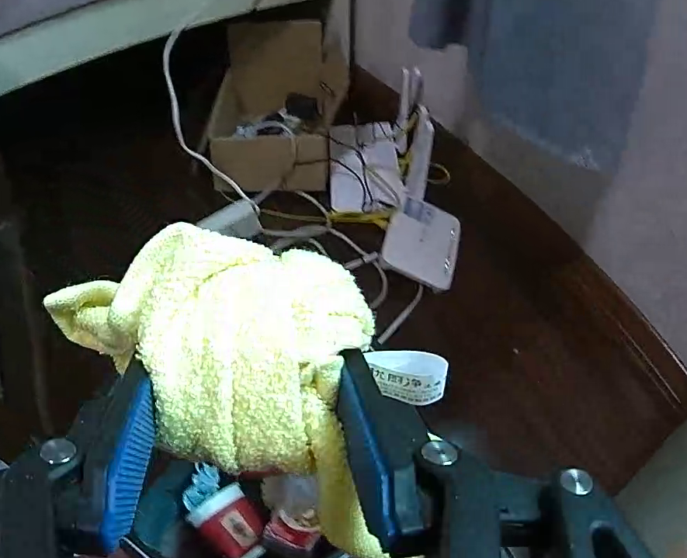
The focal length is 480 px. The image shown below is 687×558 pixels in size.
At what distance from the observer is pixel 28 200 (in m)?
0.806

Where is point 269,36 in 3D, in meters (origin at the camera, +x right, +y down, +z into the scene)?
(-0.131, -0.480, 0.852)

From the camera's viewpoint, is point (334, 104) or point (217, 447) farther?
point (334, 104)

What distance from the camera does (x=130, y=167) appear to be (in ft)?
2.850

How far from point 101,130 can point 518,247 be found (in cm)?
91.3

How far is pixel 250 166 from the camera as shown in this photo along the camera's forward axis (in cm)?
76.5

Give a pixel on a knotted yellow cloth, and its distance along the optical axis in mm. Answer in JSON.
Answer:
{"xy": [240, 347], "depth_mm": 97}

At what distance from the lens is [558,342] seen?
65.1 centimetres

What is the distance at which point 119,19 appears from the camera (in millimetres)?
627

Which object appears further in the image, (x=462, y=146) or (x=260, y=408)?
(x=462, y=146)

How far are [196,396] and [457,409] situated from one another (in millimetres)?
549

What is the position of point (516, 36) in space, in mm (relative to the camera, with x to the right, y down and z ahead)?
(175, -220, 389)

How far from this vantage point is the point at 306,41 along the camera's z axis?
865 mm

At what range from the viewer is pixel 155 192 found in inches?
32.48

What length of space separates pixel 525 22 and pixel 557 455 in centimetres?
50.2

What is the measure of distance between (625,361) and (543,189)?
291mm

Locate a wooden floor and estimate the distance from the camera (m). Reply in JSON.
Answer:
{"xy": [511, 324], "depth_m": 0.671}

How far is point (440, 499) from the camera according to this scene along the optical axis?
0.237 ft

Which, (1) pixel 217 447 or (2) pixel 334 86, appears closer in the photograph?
(1) pixel 217 447
